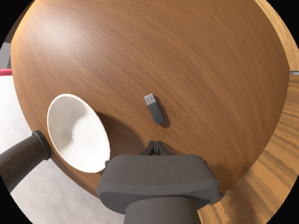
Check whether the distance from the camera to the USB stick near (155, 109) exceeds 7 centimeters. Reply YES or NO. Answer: YES
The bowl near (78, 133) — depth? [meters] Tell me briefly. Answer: Measured from the camera, the bowl near (78, 133) is 0.145 meters away.
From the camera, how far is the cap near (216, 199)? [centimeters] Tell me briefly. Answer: Looking through the camera, the cap near (216, 199) is about 18.2 centimeters away.
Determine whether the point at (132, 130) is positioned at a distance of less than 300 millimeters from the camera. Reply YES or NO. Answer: YES
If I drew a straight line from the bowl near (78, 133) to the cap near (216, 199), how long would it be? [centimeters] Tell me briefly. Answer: Straight-line distance, the bowl near (78, 133) to the cap near (216, 199): 42.2 centimeters.
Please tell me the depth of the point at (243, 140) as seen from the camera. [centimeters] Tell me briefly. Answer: The camera sees the point at (243, 140) at a depth of 15.5 centimeters.
